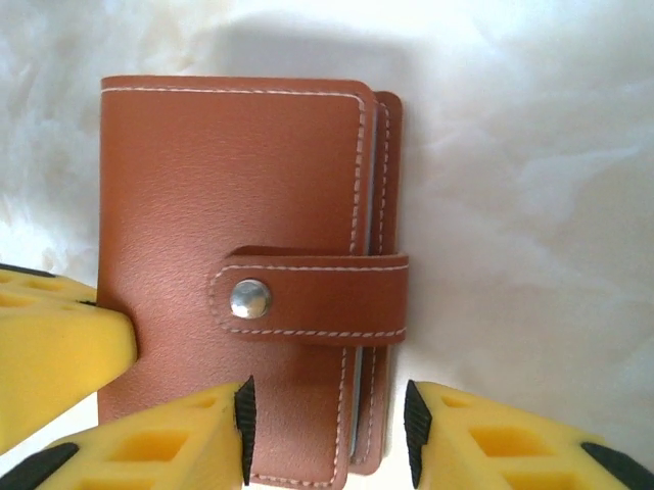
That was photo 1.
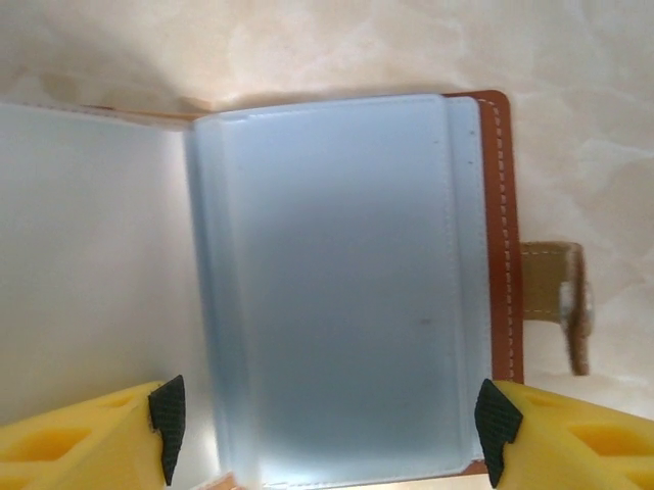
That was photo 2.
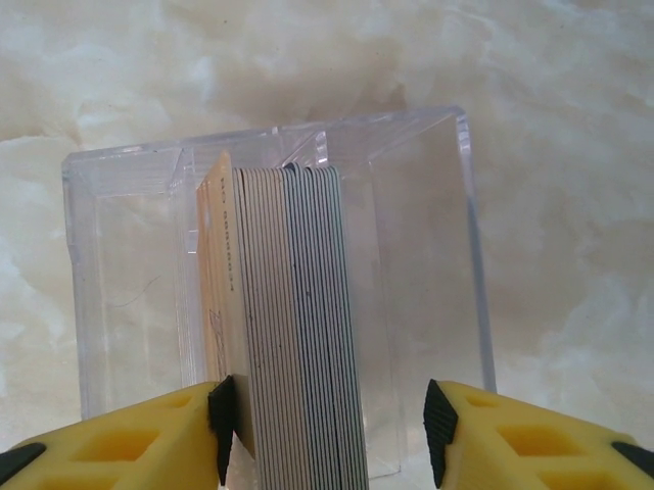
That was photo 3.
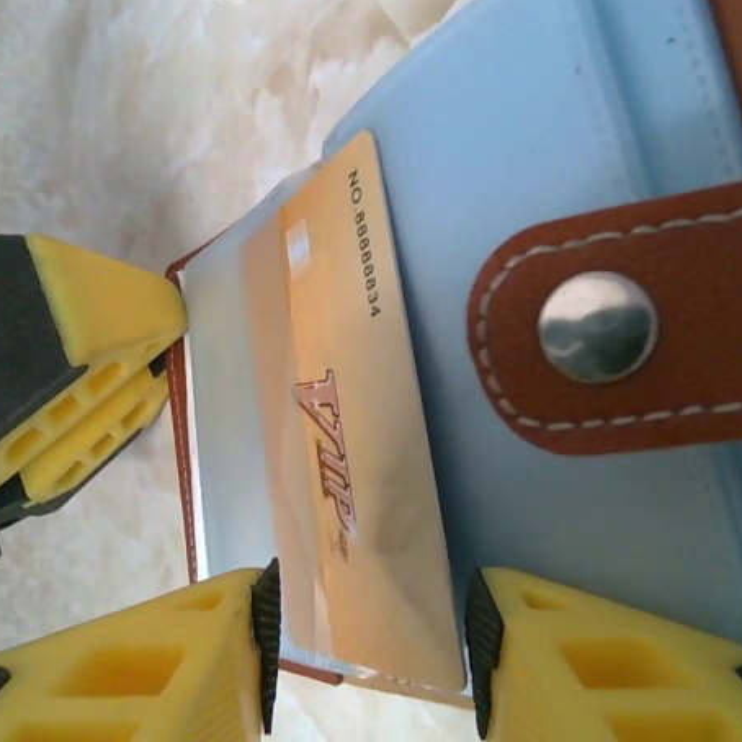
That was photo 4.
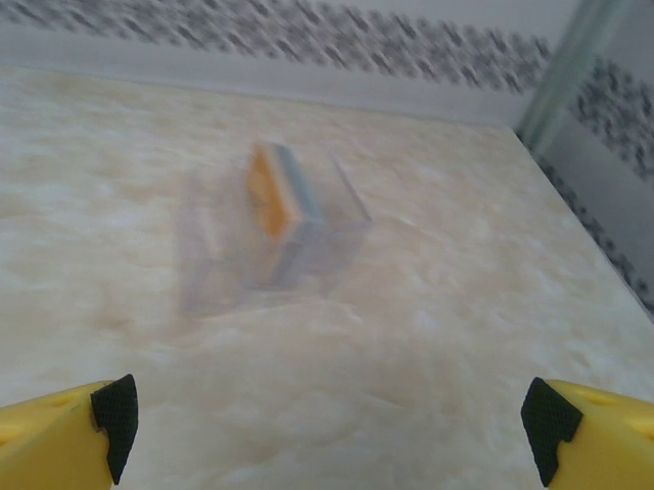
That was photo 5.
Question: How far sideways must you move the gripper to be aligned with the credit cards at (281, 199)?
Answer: 1.1 inches to the left

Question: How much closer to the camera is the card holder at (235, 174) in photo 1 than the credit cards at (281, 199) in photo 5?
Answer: 5.6 inches

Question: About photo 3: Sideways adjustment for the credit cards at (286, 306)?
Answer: 0.4 inches to the left

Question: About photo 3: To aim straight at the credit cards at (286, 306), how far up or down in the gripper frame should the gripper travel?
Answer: 1.0 inches up

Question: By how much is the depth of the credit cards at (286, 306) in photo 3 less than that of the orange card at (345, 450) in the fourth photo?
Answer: 1.0 inches

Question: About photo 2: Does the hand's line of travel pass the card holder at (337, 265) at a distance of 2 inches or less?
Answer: yes

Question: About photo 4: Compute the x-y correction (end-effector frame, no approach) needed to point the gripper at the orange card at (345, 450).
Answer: 0.2 inches to the left; 0.4 inches up

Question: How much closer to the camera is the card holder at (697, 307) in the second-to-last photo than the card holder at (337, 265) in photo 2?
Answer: 1.9 inches

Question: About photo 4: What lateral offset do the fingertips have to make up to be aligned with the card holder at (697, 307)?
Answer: 1.1 inches to the right

